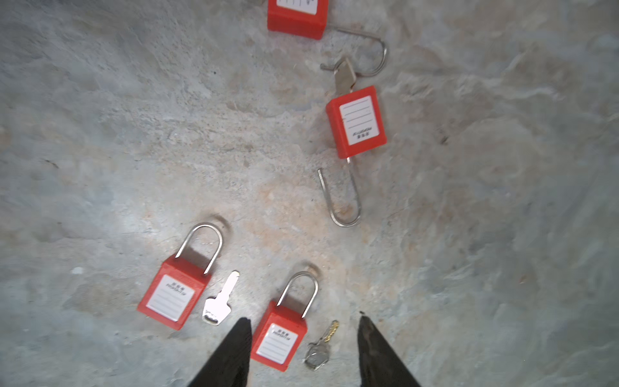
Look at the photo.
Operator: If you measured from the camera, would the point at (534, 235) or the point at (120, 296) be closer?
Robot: The point at (120, 296) is the nearer one.
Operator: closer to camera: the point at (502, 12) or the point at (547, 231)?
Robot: Pretty sure it's the point at (502, 12).
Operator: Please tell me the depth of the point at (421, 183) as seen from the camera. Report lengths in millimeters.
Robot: It's about 214 mm away.
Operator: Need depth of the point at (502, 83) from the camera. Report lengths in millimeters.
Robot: 211 mm.
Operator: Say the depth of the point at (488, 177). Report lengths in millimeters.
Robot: About 222 mm.
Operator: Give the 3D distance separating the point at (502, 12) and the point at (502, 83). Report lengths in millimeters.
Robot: roughly 57 mm
